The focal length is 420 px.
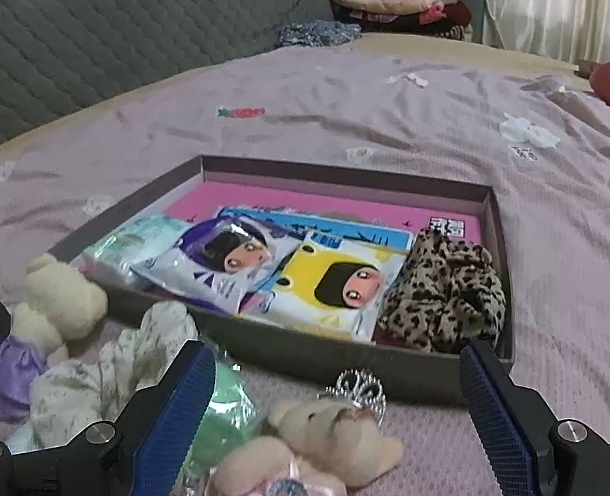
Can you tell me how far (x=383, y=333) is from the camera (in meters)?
0.222

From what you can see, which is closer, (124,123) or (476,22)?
(124,123)

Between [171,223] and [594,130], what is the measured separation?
23.78 inches

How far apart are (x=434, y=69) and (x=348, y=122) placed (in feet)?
1.551

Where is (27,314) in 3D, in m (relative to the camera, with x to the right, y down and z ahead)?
(-0.169, 0.041, 0.212)

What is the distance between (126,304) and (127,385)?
75 mm

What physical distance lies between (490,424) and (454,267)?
177mm

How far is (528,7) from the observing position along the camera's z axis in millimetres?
2082

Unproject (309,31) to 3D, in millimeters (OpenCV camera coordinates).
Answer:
(3, -764, 1349)

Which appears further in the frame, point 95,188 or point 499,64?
point 499,64

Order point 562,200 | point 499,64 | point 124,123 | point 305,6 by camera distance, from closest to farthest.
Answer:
point 562,200 < point 124,123 < point 499,64 < point 305,6

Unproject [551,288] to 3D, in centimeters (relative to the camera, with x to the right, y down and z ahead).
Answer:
(17.5, 3.0, 26.2)

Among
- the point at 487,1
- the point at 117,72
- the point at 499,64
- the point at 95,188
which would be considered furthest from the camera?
the point at 487,1

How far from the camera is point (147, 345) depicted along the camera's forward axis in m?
0.162

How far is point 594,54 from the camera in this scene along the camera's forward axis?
6.539 feet

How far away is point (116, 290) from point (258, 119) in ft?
1.358

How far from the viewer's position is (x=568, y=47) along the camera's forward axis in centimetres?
209.1

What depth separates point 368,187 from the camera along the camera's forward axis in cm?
39.0

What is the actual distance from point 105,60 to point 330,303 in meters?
0.804

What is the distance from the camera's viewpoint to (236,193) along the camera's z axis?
416 mm

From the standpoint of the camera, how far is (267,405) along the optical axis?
201 mm

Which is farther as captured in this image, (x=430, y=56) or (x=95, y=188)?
(x=430, y=56)

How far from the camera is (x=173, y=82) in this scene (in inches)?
32.62
